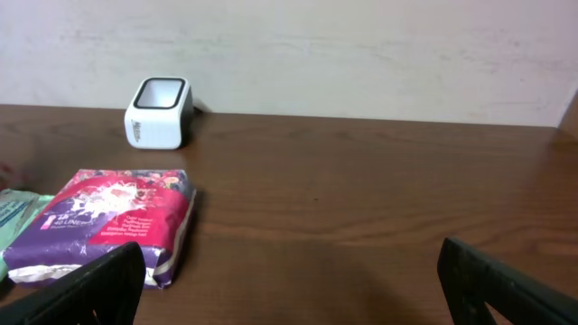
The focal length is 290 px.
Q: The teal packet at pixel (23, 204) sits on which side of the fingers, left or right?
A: Measured against the claw, the teal packet at pixel (23, 204) lies left.
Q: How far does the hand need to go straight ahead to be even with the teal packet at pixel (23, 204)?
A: To be level with the teal packet at pixel (23, 204), the gripper must still advance 18.6 centimetres.
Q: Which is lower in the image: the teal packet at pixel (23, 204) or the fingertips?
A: The fingertips are lower in the image.
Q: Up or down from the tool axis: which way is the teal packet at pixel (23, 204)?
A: In the gripper frame, pointing straight at the teal packet at pixel (23, 204) requires the gripper to move down.
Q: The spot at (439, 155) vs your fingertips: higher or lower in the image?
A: In the image, the spot at (439, 155) appears higher than the fingertips.
